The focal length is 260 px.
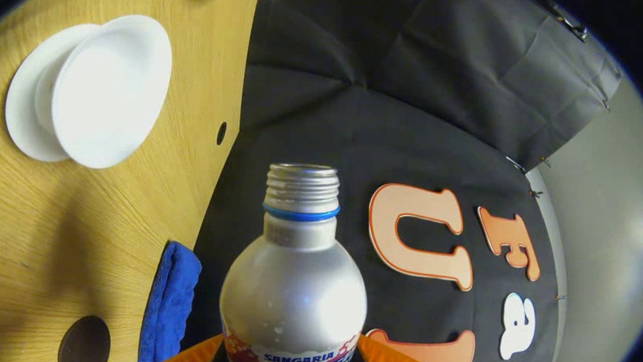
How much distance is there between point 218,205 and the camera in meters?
0.495

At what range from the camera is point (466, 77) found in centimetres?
72.2

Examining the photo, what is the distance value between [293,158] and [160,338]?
50.4 cm

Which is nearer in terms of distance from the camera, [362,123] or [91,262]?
[91,262]

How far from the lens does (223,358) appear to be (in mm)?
87

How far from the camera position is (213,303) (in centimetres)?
34.9

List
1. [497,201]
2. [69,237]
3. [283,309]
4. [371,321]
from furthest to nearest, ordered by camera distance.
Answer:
[497,201] → [371,321] → [69,237] → [283,309]

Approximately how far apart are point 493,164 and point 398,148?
448mm

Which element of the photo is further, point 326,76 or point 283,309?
point 326,76

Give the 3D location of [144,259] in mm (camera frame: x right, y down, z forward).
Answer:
(-197, 93, 223)

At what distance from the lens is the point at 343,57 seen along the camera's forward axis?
2.428 feet

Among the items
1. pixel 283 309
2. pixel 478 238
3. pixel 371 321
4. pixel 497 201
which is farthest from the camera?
pixel 497 201

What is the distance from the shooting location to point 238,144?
623mm

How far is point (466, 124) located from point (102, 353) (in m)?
1.083

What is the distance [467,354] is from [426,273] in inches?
9.33

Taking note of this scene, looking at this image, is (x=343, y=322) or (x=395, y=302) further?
(x=395, y=302)

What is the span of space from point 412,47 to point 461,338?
0.898 metres

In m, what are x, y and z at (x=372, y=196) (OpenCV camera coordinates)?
(0.114, 0.036, 0.563)

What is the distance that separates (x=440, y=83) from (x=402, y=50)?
0.559 ft

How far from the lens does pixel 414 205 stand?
1.878 ft

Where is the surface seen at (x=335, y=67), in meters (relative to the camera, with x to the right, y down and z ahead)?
(0.057, -0.408, 0.742)

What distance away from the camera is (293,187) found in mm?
82

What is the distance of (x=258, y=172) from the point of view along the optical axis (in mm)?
573
